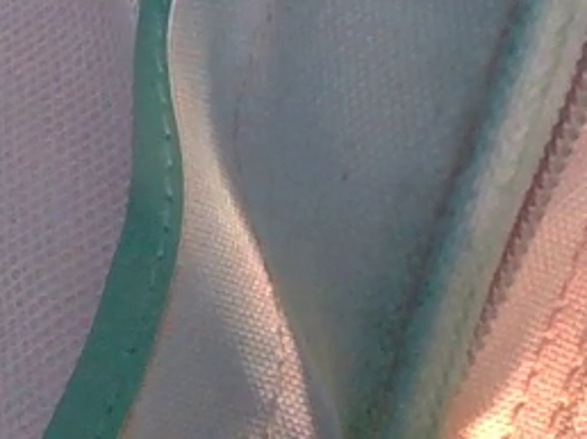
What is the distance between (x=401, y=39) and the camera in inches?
3.59

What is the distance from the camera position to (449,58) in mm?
88

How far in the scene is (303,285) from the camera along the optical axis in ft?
0.32

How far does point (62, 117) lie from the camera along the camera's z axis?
0.12 m

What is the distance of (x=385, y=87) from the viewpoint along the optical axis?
9.1 centimetres

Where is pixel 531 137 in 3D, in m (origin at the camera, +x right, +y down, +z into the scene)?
(0.022, -0.008, 0.082)

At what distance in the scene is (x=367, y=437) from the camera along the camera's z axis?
0.08 metres

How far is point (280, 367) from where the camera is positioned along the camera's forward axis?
0.10 metres

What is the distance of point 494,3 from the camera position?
8.5 centimetres

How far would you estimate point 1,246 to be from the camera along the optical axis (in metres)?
0.12
